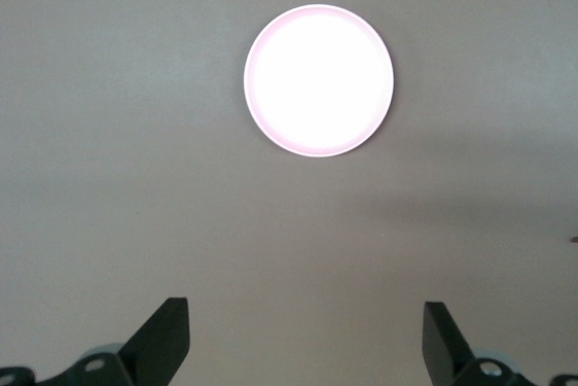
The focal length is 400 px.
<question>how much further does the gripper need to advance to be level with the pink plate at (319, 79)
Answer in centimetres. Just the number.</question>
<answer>39.9</answer>
